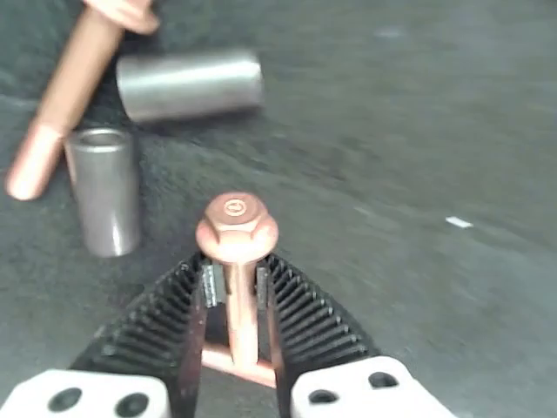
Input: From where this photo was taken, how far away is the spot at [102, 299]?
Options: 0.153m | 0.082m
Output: 0.153m
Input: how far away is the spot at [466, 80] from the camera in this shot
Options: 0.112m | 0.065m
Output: 0.112m
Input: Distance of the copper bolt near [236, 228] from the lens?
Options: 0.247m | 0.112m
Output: 0.112m
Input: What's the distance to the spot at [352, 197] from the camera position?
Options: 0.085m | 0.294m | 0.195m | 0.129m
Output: 0.129m
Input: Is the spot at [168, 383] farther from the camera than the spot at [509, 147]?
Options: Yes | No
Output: No
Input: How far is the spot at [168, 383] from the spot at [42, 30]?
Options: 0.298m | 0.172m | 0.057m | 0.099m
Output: 0.099m
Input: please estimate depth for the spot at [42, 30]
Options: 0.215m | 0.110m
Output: 0.110m
